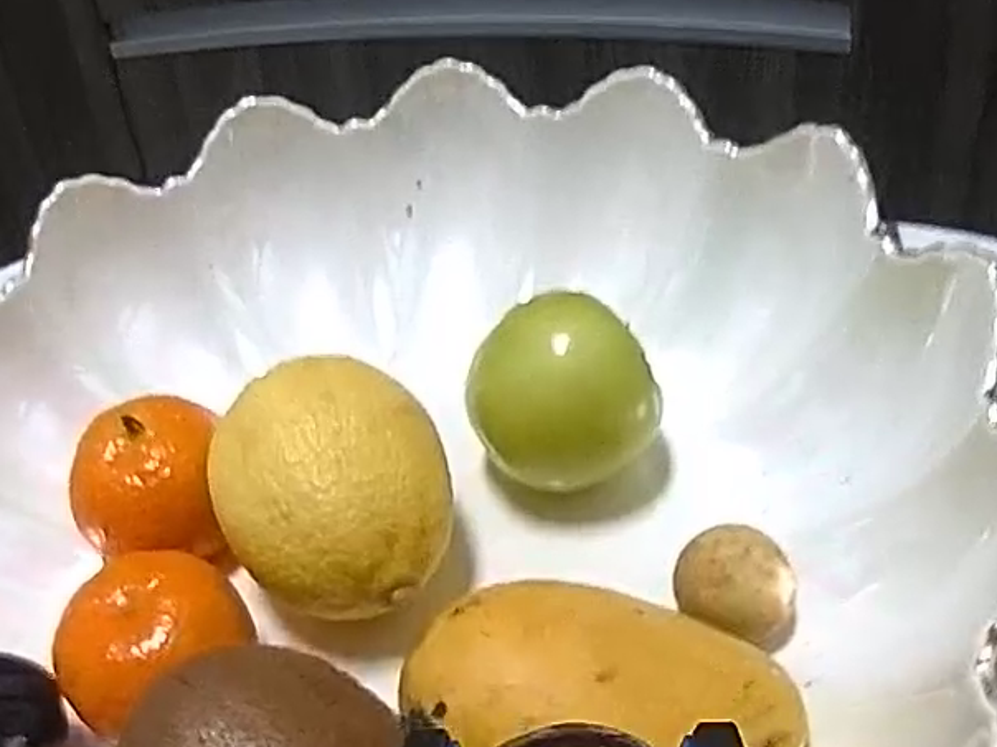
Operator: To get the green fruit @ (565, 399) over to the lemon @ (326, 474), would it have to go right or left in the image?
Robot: Left.
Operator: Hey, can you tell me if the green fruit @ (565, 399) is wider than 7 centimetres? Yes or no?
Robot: No.
